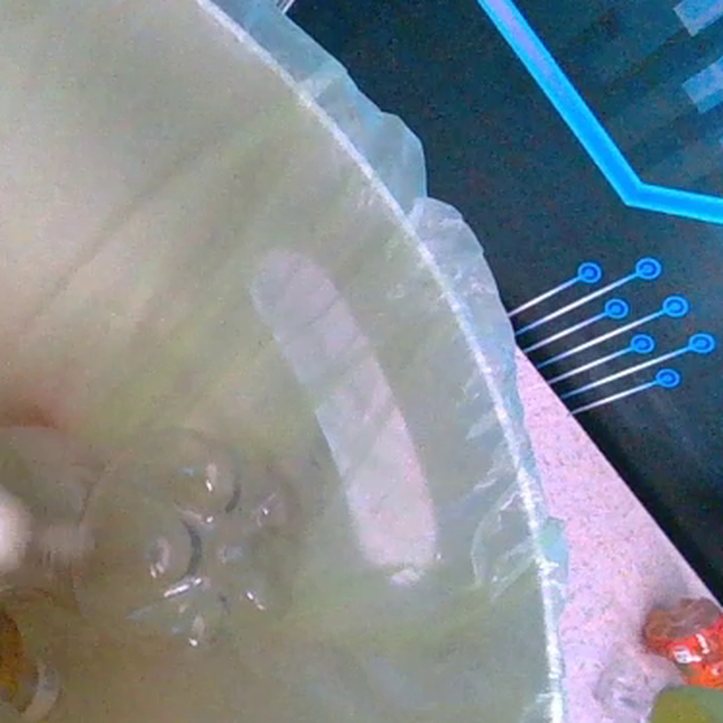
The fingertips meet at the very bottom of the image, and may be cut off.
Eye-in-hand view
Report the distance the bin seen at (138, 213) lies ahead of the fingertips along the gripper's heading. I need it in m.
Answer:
About 0.134 metres.
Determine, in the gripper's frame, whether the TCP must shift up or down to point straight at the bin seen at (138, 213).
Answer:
Up.
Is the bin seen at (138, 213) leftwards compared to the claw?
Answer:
Yes
